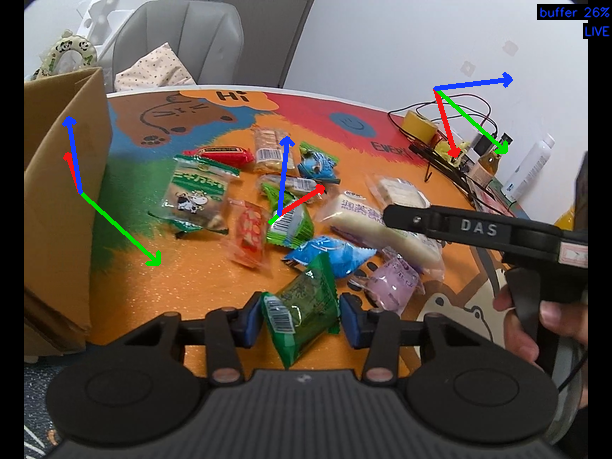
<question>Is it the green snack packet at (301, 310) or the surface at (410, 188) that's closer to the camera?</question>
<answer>the green snack packet at (301, 310)</answer>
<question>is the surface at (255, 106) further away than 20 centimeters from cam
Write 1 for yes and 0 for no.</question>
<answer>1</answer>
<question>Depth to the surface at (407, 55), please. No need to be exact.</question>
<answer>85 centimeters</answer>
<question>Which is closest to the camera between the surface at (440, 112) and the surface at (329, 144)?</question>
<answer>the surface at (329, 144)</answer>
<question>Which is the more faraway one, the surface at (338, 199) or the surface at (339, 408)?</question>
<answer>the surface at (338, 199)</answer>
